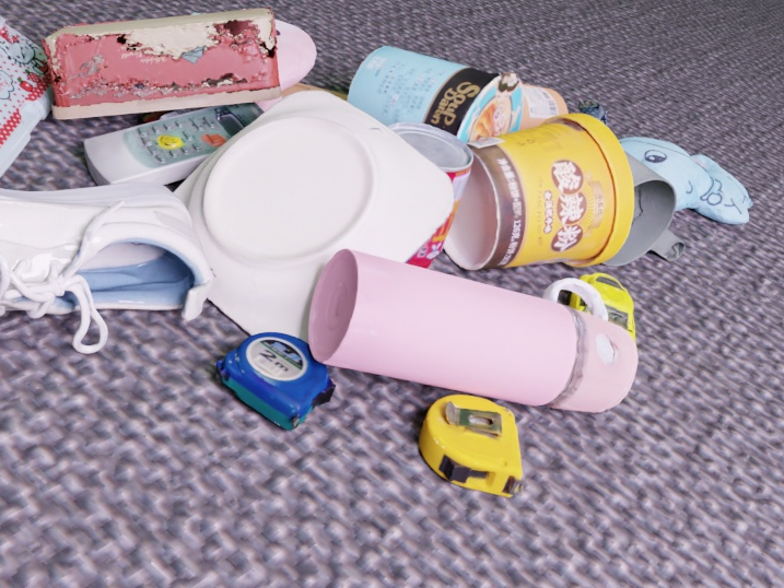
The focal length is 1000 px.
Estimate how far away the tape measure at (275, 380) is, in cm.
55.8
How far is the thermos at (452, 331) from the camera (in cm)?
59.9
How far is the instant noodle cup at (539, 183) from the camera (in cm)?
75.3
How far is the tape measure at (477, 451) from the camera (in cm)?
56.0
